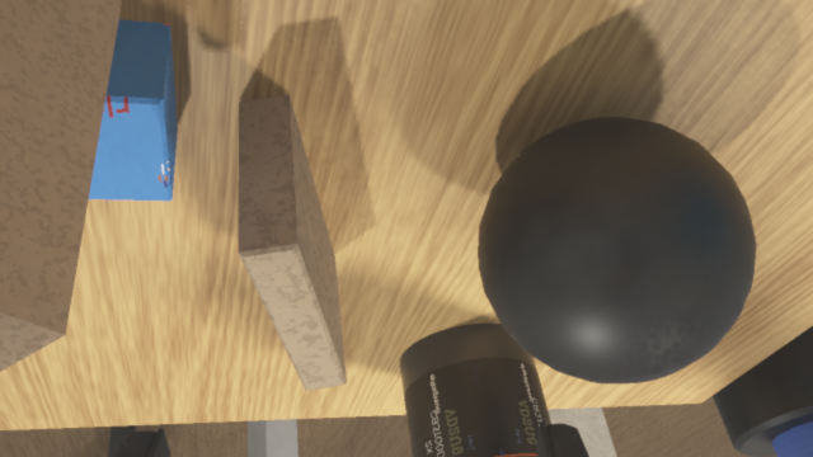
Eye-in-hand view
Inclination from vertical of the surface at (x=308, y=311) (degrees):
90
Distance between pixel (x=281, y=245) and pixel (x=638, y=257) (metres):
0.073
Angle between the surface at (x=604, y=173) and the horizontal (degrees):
90
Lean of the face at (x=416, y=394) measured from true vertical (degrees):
0
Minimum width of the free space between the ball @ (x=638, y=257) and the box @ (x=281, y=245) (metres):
0.040
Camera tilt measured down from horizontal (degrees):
35
